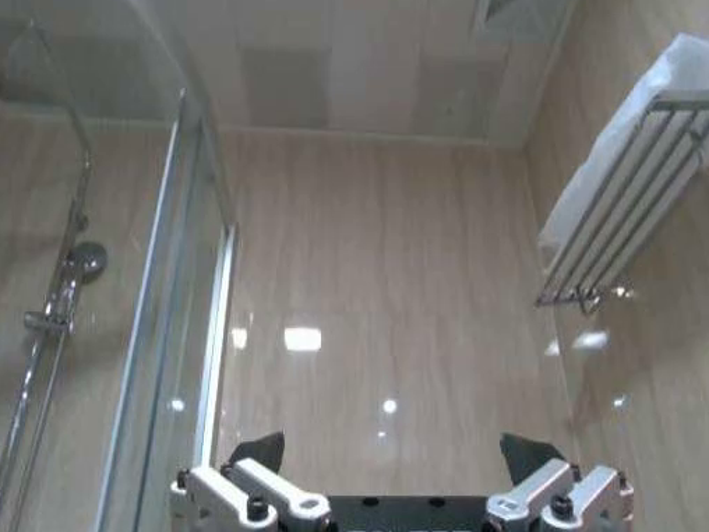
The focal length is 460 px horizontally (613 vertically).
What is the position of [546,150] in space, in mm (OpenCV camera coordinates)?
(740, -334, 1744)

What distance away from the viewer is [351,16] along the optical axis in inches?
60.45

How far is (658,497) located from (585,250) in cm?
47.9

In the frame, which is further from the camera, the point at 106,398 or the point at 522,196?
the point at 522,196

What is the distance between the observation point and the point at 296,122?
1816 mm

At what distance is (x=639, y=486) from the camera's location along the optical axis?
107.4 centimetres

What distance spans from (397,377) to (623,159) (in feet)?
2.609

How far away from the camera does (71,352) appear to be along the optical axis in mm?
1415

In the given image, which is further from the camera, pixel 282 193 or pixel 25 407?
pixel 282 193

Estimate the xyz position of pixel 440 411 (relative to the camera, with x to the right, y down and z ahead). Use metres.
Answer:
(0.274, 0.344, 1.422)

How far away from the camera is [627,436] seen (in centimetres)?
116.3

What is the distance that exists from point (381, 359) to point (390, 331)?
87mm

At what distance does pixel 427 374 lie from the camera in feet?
4.849

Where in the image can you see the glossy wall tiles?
[380,331]

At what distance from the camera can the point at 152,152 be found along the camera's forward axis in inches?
69.72

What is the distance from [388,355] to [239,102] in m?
0.902

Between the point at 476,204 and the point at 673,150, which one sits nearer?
the point at 673,150

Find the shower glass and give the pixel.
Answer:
(3, 358)

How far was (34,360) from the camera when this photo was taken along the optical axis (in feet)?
4.571
